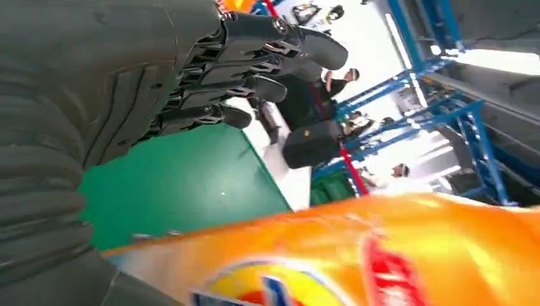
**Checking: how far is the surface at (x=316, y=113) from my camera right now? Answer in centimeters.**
In this image, the depth of the surface at (x=316, y=113) is roughly 235.4 centimeters.

